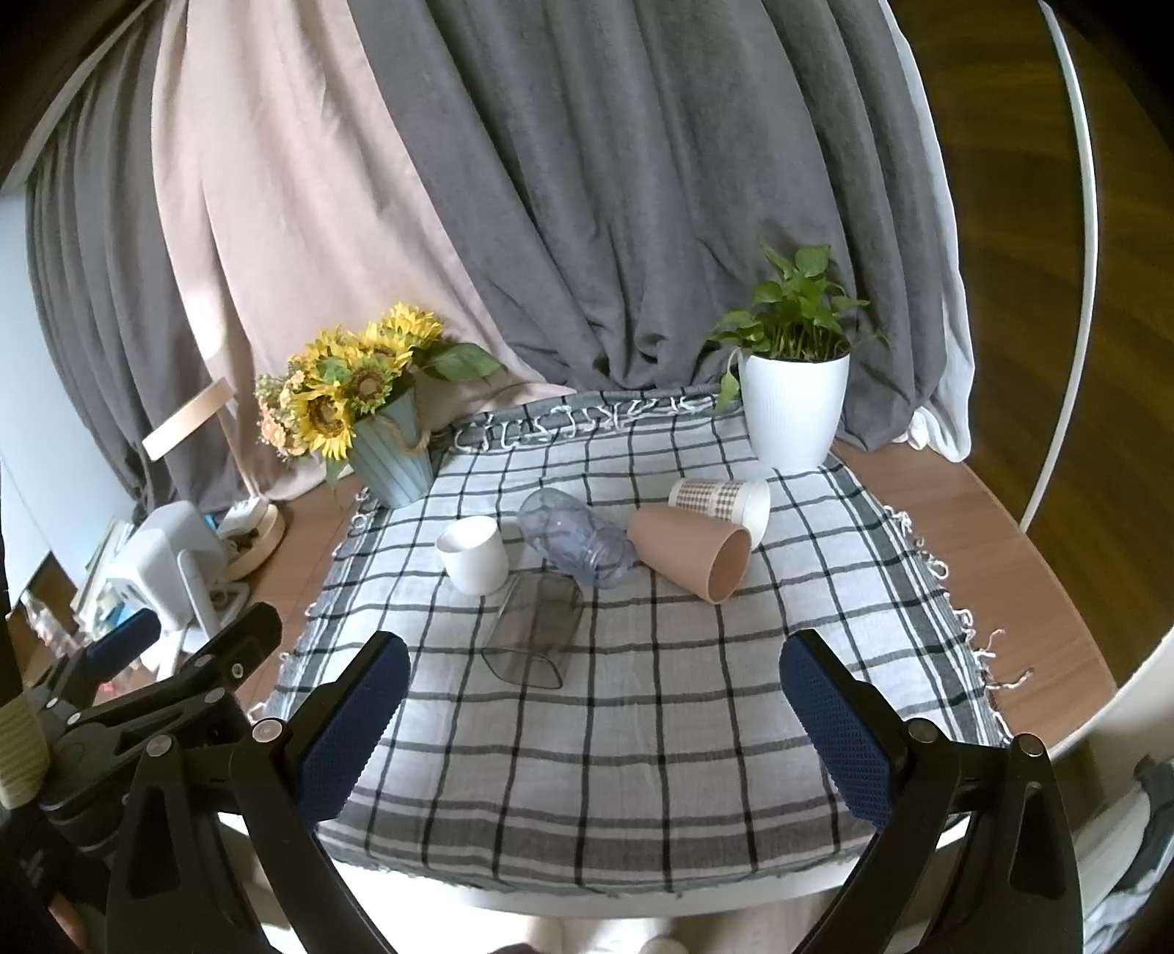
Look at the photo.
(1) gripper aperture needed for the tan cup @ column 698, row 551?
a) 7 cm
b) 11 cm
Solution: a)
(2) distance the patterned paper cup @ column 739, row 501 and the checked cloth @ column 670, row 770
a) 25 cm
b) 96 cm
c) 49 cm
Solution: a)
(3) Can u tell how long the tan cup @ column 698, row 551 is
a) 26 cm
b) 12 cm
c) 56 cm
d) 6 cm
Solution: b)
(4) Between the checked cloth and the white cup @ column 470, row 548, what's closest to the camera?
a) the checked cloth
b) the white cup
Solution: a)
